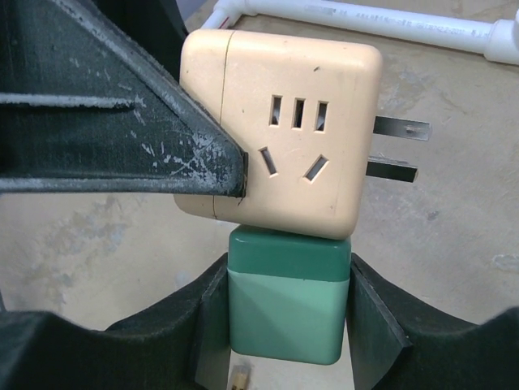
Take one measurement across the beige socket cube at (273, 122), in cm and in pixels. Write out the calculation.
True span: about 5.3 cm
Edge pixels: (260, 226), (285, 36)
Span in pixels = sqrt((285 - 260)^2 + (226 - 36)^2) = 192 px
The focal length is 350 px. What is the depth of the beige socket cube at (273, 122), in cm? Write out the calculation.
Distance from the camera = focal length * true span / span in pixels = 350 * 5.3 / 192 = 9.7 cm
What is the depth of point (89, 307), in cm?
35.6
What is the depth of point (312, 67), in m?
0.093
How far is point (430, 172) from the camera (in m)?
0.295
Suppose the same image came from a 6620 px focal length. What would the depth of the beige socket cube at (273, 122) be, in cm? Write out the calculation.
Distance from the camera = focal length * true span / span in pixels = 6620 * 5.3 / 192 = 182.7 cm
